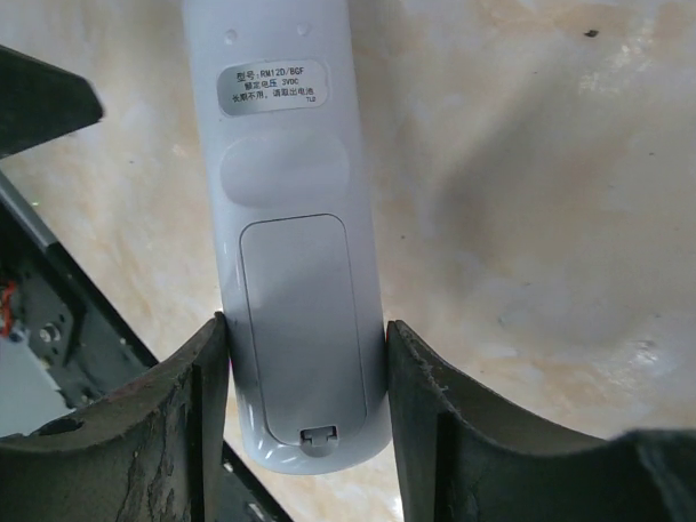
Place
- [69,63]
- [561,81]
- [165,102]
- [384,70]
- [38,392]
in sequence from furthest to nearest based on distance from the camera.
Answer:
1. [38,392]
2. [69,63]
3. [165,102]
4. [384,70]
5. [561,81]

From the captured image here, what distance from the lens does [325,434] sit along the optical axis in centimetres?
13.3

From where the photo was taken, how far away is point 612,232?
130mm

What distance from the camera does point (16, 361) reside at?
400 mm

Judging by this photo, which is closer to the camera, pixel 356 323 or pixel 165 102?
pixel 356 323

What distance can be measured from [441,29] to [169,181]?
0.138 metres

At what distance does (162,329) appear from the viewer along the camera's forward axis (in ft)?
0.874

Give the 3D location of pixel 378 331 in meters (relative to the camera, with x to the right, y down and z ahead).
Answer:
(0.008, 0.019, 0.135)

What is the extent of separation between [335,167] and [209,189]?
34mm

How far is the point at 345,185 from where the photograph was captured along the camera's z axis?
127 mm

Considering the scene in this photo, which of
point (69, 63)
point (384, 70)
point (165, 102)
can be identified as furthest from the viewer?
point (69, 63)

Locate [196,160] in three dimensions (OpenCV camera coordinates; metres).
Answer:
(-0.064, -0.042, 0.206)

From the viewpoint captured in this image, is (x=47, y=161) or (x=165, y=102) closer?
(x=165, y=102)

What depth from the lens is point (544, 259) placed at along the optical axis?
14.2cm

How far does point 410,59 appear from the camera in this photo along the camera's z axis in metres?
0.142

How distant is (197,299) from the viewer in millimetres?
239

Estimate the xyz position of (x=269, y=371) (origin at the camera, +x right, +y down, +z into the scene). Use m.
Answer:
(-0.021, 0.029, 0.129)

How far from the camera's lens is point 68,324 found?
0.305 m

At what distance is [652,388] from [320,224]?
0.102 meters

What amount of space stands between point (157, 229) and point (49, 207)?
0.343 ft

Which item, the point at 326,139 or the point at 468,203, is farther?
the point at 468,203

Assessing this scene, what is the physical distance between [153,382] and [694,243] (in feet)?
0.415

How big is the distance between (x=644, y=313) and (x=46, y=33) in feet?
0.906
